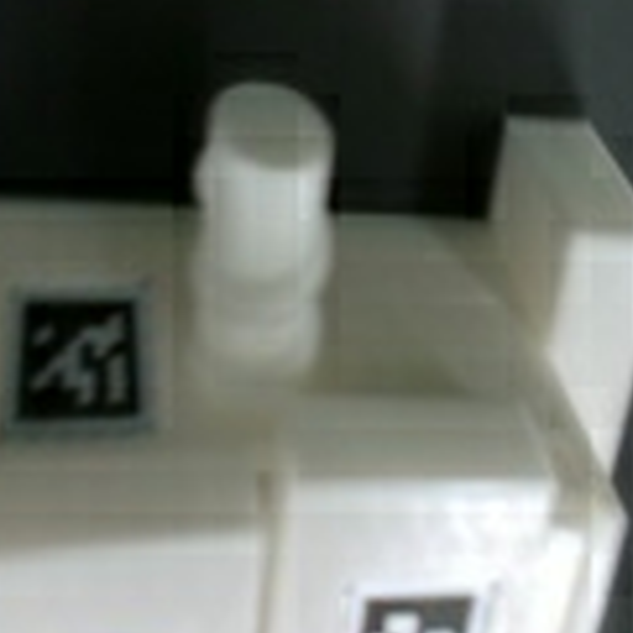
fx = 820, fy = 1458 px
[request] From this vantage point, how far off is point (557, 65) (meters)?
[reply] 0.183 m
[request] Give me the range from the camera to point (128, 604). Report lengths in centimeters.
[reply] 12.4 cm
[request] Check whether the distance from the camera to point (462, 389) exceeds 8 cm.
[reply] Yes
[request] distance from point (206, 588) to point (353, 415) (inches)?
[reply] 1.1 in
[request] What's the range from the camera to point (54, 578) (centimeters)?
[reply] 11.9 cm
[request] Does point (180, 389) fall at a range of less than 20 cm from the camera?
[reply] Yes
